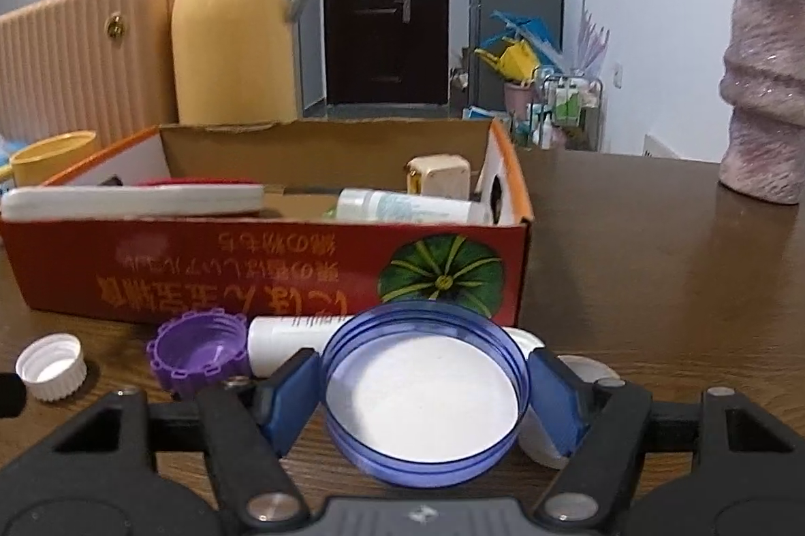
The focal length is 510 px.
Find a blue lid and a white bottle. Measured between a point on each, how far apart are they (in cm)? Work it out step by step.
Blue lid: pixel (425, 385), depth ≈ 14.3 cm
White bottle: pixel (357, 204), depth ≈ 28.2 cm
Gap in the image plane ≈ 7.3 cm
Depth gap = 28.2 − 14.3 = 13.9 cm
Distance = √(gap in the image plane² + depth gap²) = √(7.3² + 13.9²) = 15.7 cm
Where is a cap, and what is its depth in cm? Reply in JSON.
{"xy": [50, 366], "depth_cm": 20.8}
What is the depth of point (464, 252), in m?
0.225
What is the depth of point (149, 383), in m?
0.218
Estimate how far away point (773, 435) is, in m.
0.067
